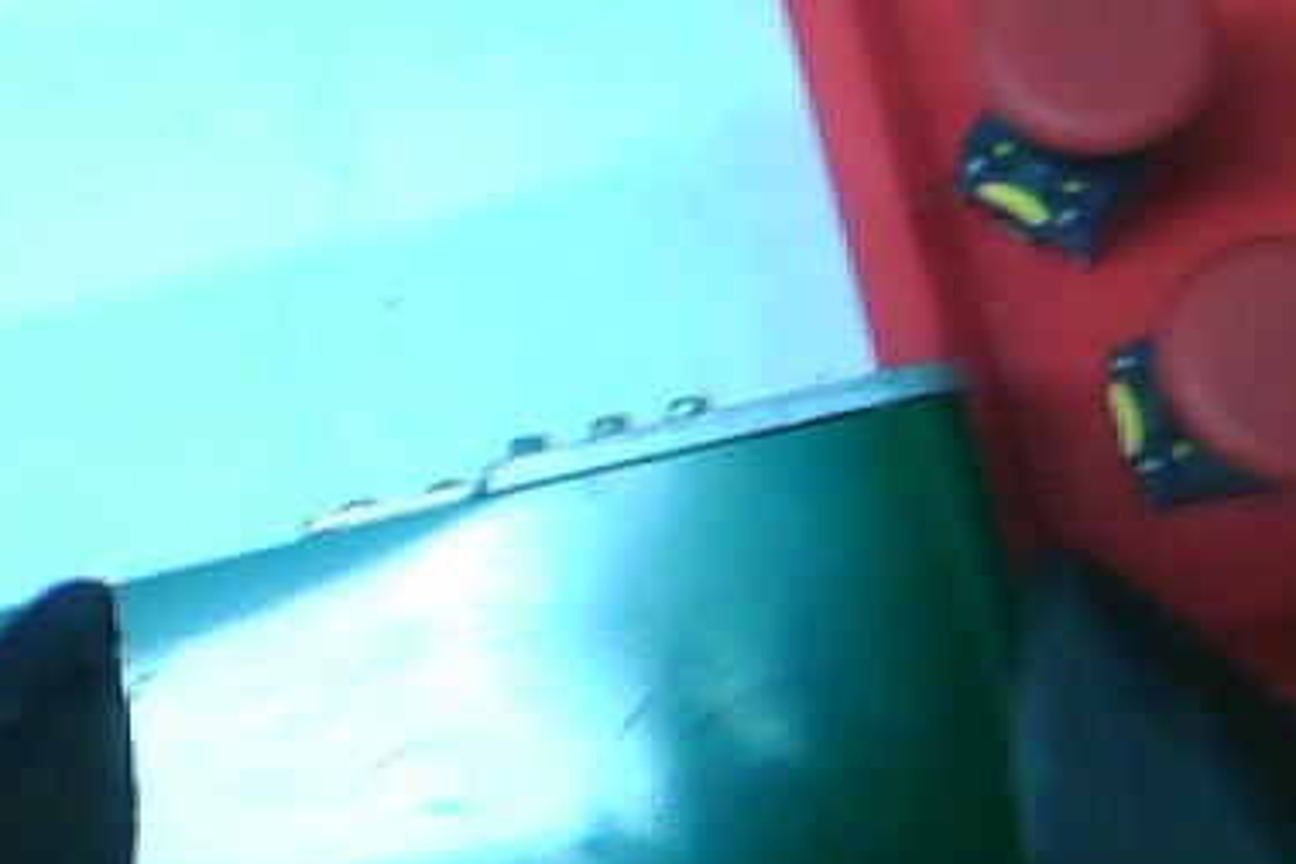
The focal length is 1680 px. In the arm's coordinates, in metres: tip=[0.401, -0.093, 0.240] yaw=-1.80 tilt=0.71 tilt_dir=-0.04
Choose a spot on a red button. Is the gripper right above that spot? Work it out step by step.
Red button: at (1098, 36)
Where the gripper would land: (764, 766)
Error right in the picture ≈ 0.060 m
Error up in the picture ≈ 0.108 m
Picture right, in the arm's axes = (cos(yaw), sin(yaw)) = (cos(-1.80), sin(-1.80)) = (-0.227, -0.974)
Picture up, in the arm's axes = (-sin(yaw), cos(yaw)) = (0.974, -0.227)
Move = error right × picture right + error up × picture up = 0.060 × (-0.227, -0.974) + 0.108 × (0.974, -0.227) = (0.092, -0.083) m
New position = tip + move = (0.401, -0.093) + (0.092, -0.083) = (0.493, -0.176) m
Distance to move = √(0.092² + (-0.083)²) = 0.124 m
Lined up (within 0.02 m)? 0.124 ≥ 0.02, so no
